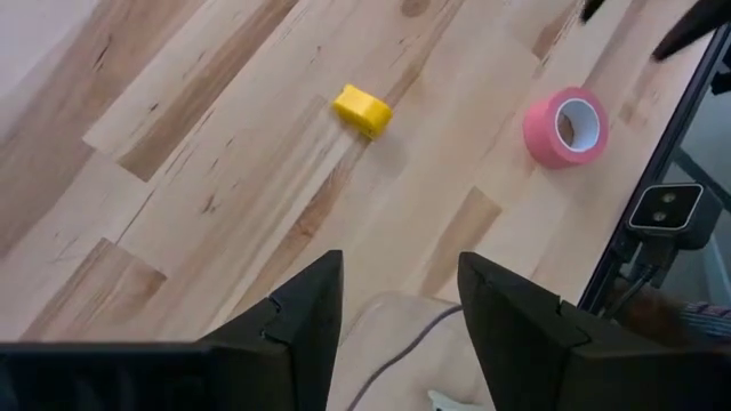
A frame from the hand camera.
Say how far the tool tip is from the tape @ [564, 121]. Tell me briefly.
The gap from the gripper tips to the tape @ [564, 121] is around 27.1 cm.
